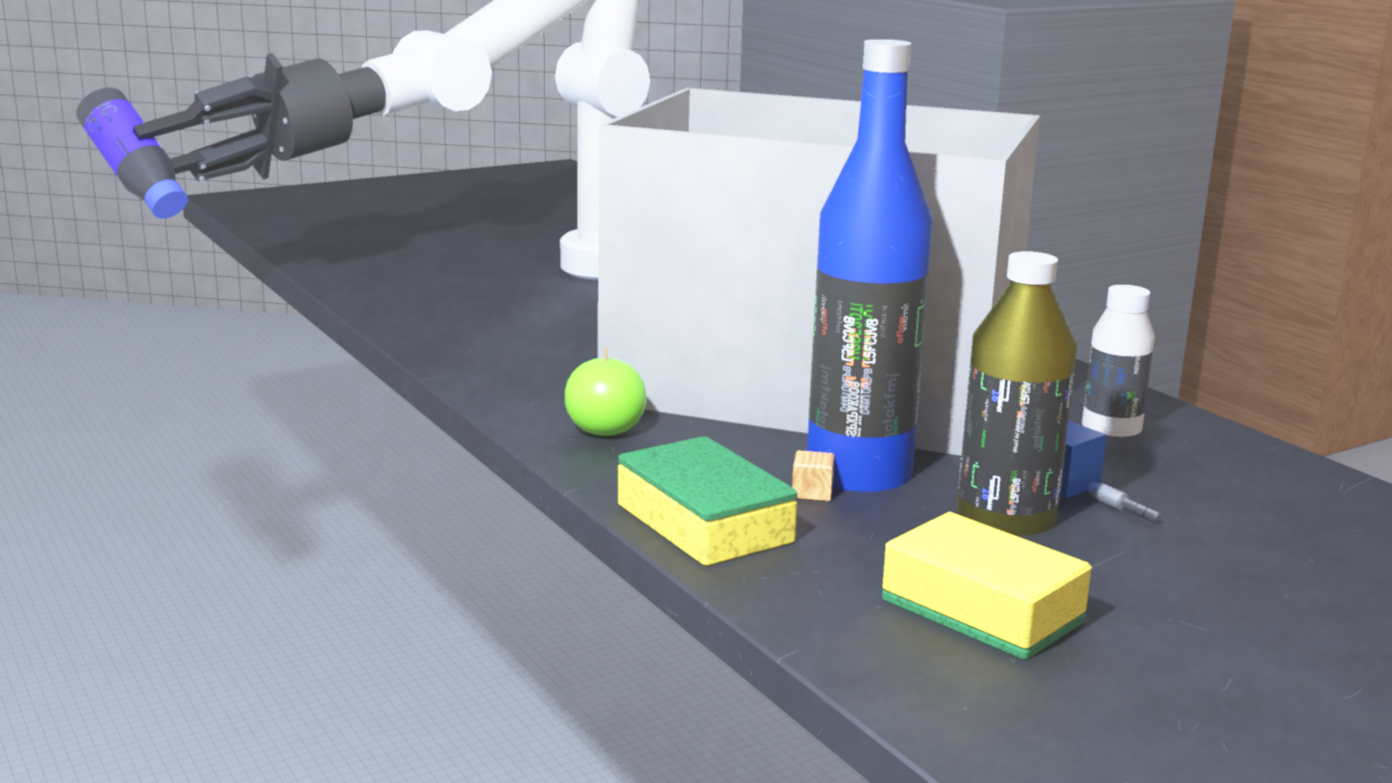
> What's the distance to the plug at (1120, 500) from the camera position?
1.029 metres
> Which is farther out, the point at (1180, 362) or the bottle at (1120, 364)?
The point at (1180, 362)
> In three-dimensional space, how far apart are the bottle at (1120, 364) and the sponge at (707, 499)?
0.381 metres
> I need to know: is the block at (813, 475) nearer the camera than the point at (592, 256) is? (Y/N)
Y
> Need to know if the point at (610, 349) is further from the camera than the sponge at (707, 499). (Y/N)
Y
